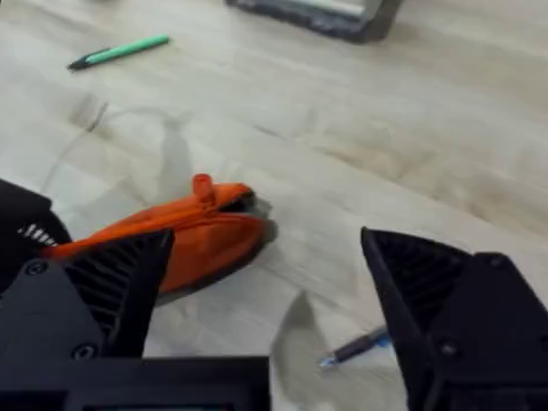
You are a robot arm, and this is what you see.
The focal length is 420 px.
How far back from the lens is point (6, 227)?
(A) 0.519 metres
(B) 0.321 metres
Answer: B
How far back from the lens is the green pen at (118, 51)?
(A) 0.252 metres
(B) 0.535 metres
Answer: B
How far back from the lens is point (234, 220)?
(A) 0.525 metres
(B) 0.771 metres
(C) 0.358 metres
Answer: C
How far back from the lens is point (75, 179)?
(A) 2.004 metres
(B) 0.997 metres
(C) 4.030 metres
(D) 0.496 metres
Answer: D
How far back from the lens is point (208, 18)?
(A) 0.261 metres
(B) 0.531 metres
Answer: B
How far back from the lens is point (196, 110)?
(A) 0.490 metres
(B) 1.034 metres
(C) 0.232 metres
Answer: A
